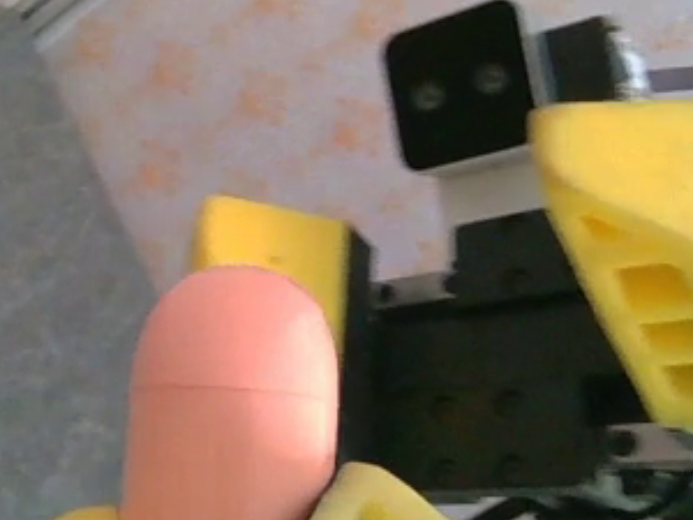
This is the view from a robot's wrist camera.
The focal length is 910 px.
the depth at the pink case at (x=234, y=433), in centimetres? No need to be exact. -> approx. 8cm
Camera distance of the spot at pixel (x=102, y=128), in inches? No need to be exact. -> approx. 34in
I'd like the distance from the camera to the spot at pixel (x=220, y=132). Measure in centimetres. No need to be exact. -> approx. 82cm
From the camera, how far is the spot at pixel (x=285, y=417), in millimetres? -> approx. 85mm
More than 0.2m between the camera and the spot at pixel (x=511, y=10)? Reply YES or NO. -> YES
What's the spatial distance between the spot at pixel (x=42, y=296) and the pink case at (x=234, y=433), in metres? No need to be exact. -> approx. 0.61m
